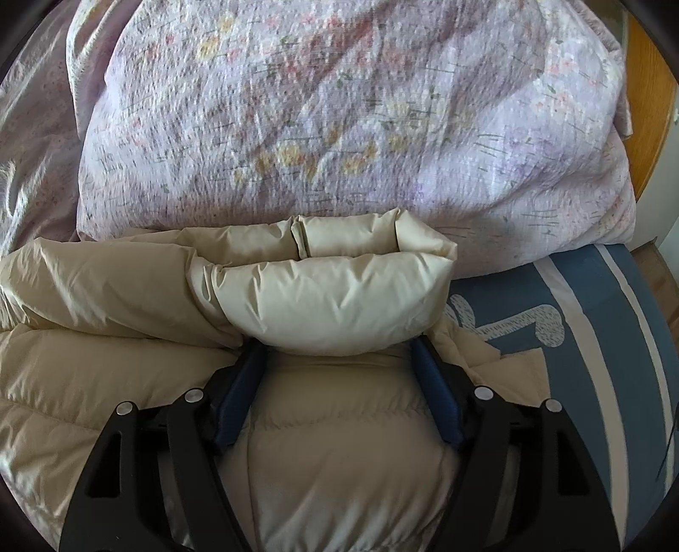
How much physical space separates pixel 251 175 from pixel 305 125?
0.252 ft

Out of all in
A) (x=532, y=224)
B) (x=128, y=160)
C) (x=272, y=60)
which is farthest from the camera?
(x=532, y=224)

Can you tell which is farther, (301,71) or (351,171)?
(351,171)

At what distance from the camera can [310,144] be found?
230 millimetres

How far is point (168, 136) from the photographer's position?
20.6 cm

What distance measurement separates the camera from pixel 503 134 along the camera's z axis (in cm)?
20.9

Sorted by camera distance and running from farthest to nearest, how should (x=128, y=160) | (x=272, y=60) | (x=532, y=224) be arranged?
(x=532, y=224) → (x=128, y=160) → (x=272, y=60)

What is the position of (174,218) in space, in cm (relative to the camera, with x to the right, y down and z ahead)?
(-20.2, -7.4, 27.4)

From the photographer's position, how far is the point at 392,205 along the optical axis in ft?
0.917

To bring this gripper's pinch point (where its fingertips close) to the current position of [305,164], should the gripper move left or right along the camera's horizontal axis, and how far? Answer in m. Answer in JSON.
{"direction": "left", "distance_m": 0.034}

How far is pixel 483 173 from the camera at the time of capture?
0.244 metres

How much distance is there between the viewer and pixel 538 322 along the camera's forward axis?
0.305 metres

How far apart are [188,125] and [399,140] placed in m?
0.214

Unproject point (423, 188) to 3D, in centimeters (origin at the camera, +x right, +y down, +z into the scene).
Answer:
(9.3, -9.7, 26.4)

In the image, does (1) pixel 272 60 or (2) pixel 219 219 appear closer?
(1) pixel 272 60

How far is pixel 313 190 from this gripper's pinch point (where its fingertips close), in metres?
0.189

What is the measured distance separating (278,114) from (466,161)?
19.8cm

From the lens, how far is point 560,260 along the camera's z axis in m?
0.373

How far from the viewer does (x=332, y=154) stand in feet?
0.785

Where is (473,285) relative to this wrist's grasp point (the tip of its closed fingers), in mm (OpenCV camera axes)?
(198, -24, 218)

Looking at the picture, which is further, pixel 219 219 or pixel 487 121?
pixel 219 219

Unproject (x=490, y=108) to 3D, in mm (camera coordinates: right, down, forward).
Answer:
(158, -175, 195)

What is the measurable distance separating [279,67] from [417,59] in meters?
0.124

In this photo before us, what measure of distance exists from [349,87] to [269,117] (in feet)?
0.256

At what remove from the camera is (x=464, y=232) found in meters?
0.295

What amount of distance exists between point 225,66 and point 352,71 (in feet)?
0.380
